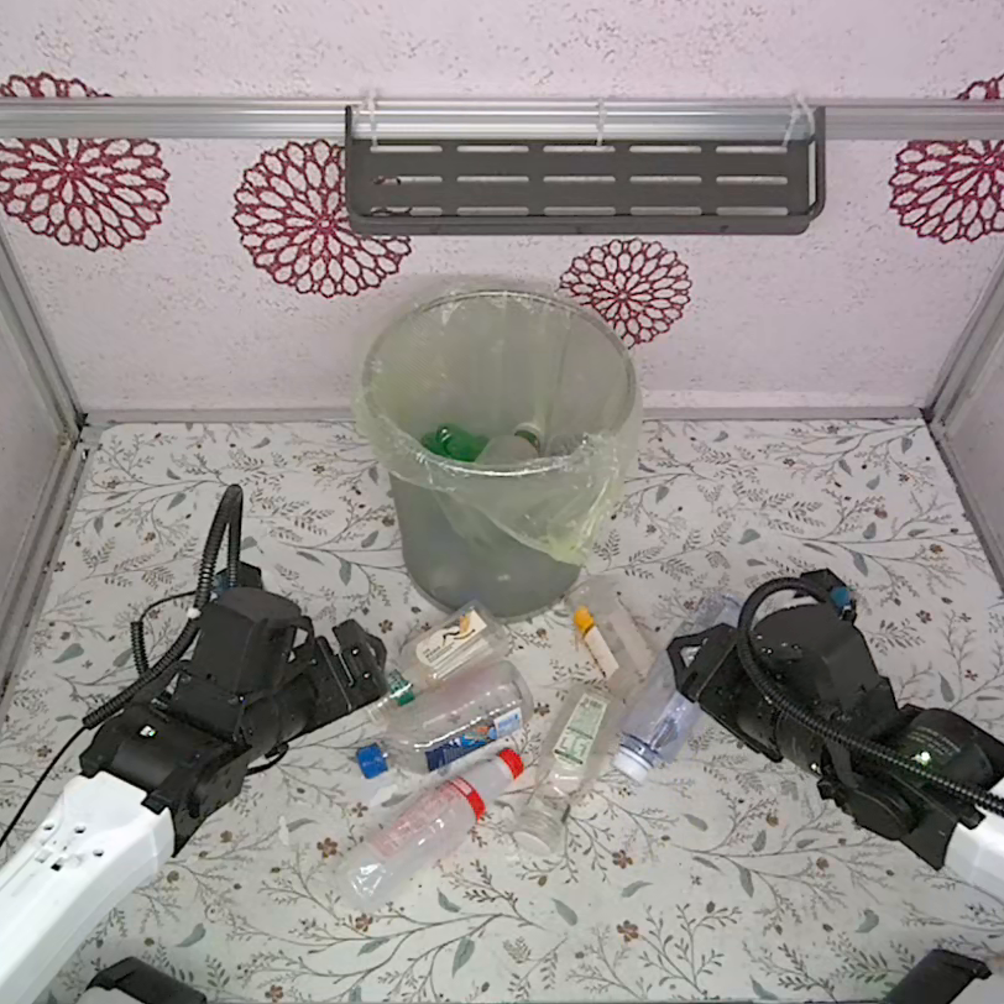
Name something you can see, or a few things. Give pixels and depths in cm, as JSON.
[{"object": "grey mesh waste bin", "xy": [500, 418], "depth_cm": 105.6}, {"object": "green plastic bin liner", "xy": [519, 412], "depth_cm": 105.4}]
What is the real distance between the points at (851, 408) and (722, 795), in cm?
62.5
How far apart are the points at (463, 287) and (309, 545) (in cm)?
36.1
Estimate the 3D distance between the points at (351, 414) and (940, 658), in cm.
68.7
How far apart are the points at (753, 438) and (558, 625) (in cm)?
40.2
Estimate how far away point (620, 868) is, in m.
0.862
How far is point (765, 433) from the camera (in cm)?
122.4
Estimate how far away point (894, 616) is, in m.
1.038
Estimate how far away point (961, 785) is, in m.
0.530
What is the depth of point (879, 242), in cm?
108.7
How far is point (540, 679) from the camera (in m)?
0.992
